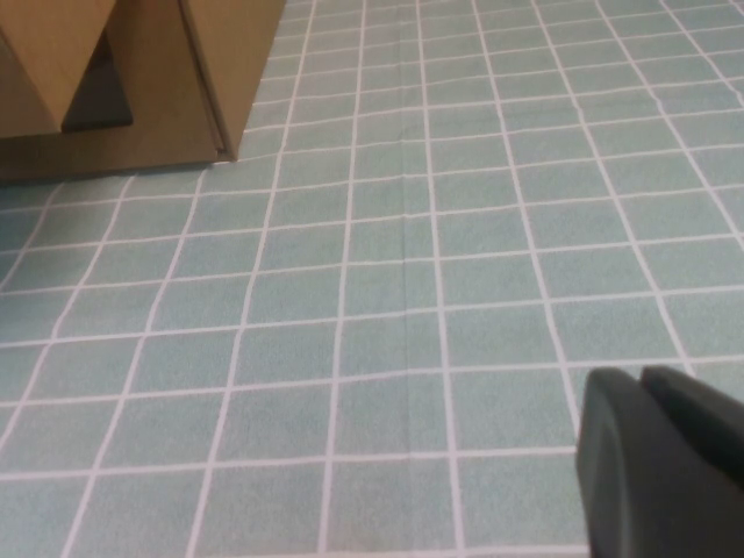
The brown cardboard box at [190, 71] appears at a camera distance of 40 centimetres.
